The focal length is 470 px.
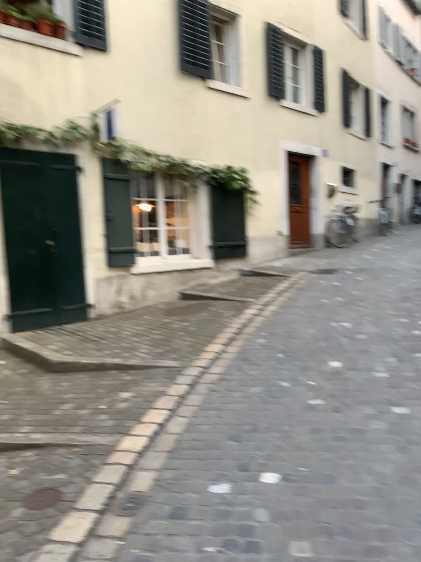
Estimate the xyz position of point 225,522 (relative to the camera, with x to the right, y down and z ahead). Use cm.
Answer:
(7, 113, 220)

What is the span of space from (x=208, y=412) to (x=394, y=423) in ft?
4.07

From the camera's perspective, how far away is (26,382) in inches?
168

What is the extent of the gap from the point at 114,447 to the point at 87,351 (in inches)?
79.5

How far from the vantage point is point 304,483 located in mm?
2426

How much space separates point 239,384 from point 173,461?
1140 millimetres

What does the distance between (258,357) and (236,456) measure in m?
1.64

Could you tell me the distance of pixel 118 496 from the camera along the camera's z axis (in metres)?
2.47

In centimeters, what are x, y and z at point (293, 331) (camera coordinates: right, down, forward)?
(87, 55, 498)

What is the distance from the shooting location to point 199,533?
2146 mm

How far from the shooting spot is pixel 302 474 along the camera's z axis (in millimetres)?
2502

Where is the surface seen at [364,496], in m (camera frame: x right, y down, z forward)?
(0.74, 1.05, 2.29)

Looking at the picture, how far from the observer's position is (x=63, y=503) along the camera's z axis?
7.87 feet

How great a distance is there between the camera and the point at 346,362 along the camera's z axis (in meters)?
3.98

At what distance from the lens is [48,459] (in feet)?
9.38

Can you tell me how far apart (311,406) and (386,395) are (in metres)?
0.53

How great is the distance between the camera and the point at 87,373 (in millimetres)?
4320
